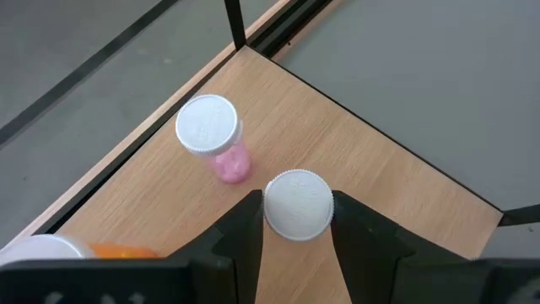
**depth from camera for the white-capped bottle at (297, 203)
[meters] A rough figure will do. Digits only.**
0.11

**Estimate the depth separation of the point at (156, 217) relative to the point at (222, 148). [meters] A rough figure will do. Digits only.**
0.05

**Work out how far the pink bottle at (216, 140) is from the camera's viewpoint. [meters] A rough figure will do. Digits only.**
0.11

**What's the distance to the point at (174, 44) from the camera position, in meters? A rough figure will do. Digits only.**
1.24

